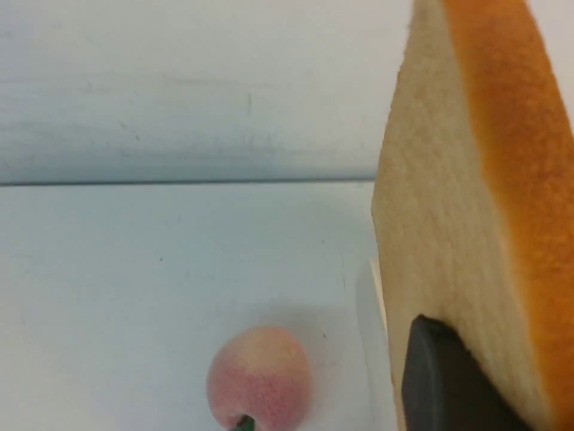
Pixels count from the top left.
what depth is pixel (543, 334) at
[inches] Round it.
3 in.
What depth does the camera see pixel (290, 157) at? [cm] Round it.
Estimated at 55 cm.
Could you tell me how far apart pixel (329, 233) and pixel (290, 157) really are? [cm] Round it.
I get 9 cm.
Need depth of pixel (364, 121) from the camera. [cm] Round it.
That's 51 cm.
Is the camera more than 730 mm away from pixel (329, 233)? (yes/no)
no
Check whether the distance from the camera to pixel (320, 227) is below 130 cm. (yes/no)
yes
